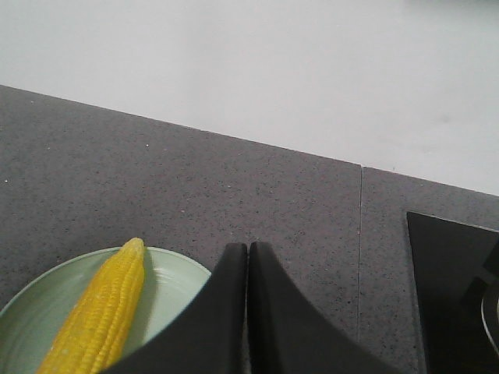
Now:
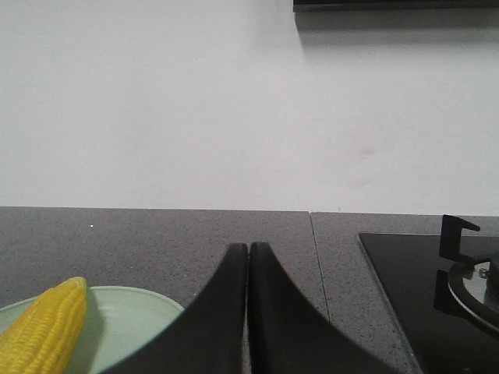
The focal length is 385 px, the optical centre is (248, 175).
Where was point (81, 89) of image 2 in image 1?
out of view
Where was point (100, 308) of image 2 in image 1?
[154, 268]
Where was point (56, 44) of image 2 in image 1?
out of view
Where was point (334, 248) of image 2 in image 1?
[377, 225]
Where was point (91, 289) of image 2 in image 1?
[148, 249]
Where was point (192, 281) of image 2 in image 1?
hidden
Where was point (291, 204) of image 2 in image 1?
[345, 153]
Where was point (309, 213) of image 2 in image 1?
[361, 169]
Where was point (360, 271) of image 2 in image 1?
[398, 262]
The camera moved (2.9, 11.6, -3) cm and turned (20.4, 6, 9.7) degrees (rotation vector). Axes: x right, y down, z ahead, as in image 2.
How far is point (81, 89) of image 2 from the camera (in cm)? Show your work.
Same point in image 1: out of view, so can't triangulate
Depth by eye ≈ 63.4 cm
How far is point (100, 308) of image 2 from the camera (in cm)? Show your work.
Same point in image 1: (154, 268)
Lens distortion: small
With the camera's turn undone = (154, 268) rotated by (-20.4, -6, -9.7) degrees = (122, 464)
Parallax in y = 464 - 308 = 156 px
Pixels from centre = 464 - 175 = 289 px
Depth = (focal length · move down - pixels from centre · move ahead) / parallax = (385 · 11.6 - 289 · (-3)) / 156 = (4466 - (-867)) / 156 = 5333 / 156 = 34.2 cm
